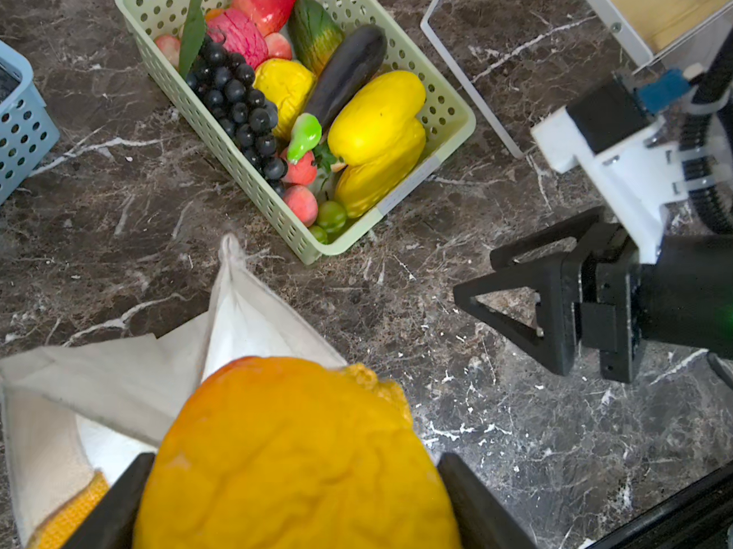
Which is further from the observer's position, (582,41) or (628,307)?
(582,41)

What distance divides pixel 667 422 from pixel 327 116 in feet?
1.590

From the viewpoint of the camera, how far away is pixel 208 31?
331 mm

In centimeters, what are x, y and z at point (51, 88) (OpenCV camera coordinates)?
(-32.1, -17.8, 32.6)

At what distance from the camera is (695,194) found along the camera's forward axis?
0.731 feet

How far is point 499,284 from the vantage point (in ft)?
0.847

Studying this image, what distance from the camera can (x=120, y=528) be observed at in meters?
0.068

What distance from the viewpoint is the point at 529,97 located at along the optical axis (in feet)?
1.746

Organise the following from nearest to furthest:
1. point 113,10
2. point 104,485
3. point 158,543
point 158,543
point 104,485
point 113,10

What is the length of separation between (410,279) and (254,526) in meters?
0.365

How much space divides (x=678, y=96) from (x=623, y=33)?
0.632ft

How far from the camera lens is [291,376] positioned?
8.2 centimetres

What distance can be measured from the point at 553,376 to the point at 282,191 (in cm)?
34.4

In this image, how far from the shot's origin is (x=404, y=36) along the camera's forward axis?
14.95 inches

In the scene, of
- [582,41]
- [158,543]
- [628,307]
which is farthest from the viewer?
[582,41]

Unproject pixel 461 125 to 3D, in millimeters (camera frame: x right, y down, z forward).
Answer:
(89, -138, 390)

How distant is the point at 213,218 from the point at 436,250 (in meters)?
0.243

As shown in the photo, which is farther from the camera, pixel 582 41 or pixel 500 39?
pixel 582 41

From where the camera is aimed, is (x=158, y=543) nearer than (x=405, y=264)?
Yes

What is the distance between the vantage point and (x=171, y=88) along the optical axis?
32.8 cm

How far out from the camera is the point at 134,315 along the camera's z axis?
31.6cm

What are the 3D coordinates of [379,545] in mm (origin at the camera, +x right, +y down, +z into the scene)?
(1, 43, 66)

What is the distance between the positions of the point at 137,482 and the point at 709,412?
0.620 meters
